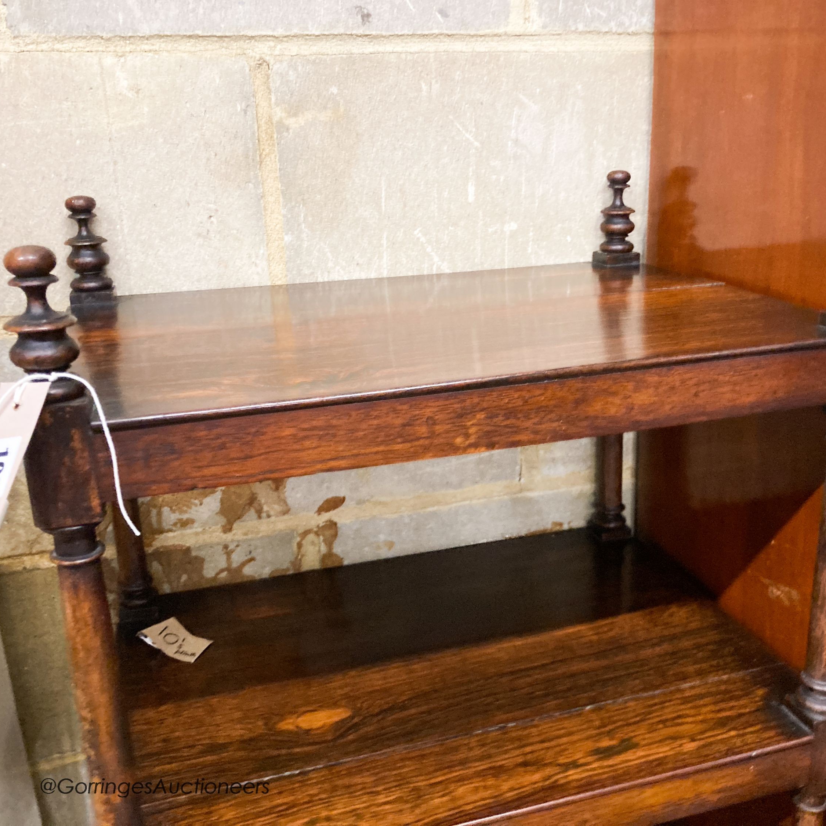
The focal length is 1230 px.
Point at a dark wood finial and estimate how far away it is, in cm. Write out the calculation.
Location: (39, 316)
Edge pixels: (24, 247), (55, 397)
Span in pixels = √((55 - 24)² + (397 - 247)²) = 153 px
Real span ≈ 8.3 cm
Depth = focal length × real span / span in pixels = 1230 × 8.3 / 153 = 66.7 cm
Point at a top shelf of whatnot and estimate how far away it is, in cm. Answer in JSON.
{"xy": [417, 335], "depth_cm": 84.5}
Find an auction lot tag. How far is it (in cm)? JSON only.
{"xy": [1, 454], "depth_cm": 65.2}
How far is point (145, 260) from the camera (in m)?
1.024
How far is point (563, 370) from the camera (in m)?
0.744
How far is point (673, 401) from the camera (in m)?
0.775
